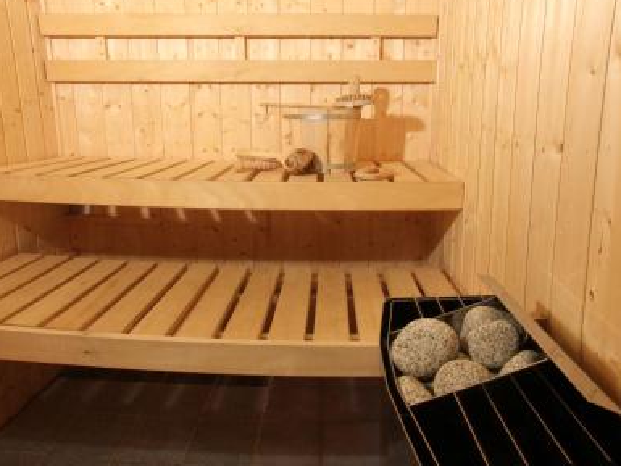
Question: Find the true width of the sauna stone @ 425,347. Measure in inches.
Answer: 3.9 inches

